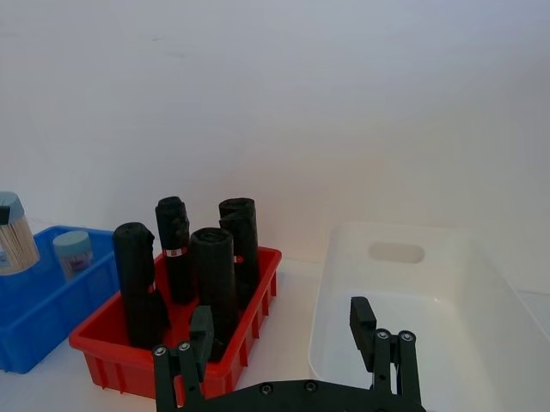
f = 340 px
Input: what's the real distance the point at <141, 276> to the point at <288, 187>
In centimetres, please.
Output: 28.6 centimeters
Input: Tell me the distance between the point at <313, 188> and the point at <110, 44>. In centimetres, please.
Output: 41.8 centimeters
Input: 49 centimeters: is the point at <141, 276> farther than that from the camera?
Output: no
